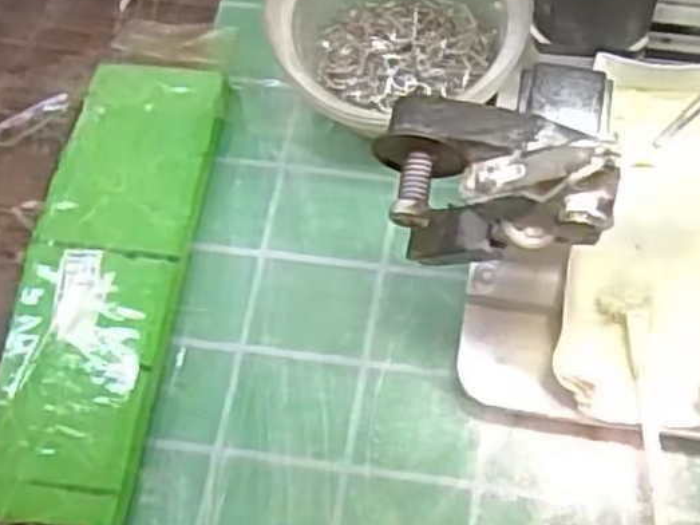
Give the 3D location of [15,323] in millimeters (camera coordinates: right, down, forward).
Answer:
(-122, 22, 351)

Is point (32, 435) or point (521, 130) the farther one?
point (32, 435)

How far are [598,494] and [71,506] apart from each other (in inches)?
7.15

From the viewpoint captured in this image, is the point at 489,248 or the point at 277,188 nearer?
the point at 489,248

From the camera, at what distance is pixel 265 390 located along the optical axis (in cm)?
34.2

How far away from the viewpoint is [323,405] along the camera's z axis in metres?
0.338

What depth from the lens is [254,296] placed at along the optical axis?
0.356 m

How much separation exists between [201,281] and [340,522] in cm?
10.6

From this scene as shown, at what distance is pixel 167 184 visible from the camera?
364 millimetres

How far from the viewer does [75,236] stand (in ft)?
1.179

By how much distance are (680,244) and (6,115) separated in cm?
28.8

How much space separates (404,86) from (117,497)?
7.21 inches

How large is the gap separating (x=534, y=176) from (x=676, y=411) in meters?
0.128

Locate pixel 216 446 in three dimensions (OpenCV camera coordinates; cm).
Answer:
(-4.7, 6.6, 33.8)

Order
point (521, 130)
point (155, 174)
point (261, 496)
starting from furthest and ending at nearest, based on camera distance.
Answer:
point (155, 174) > point (261, 496) > point (521, 130)

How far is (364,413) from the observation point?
335mm

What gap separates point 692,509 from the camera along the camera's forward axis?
30.6 cm

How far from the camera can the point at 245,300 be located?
355mm

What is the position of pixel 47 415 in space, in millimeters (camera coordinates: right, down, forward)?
(-106, 54, 339)

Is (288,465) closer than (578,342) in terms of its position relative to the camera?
No

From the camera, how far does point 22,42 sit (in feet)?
1.357

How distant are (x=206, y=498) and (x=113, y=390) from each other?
2.02 inches

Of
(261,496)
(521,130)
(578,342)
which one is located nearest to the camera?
(521,130)
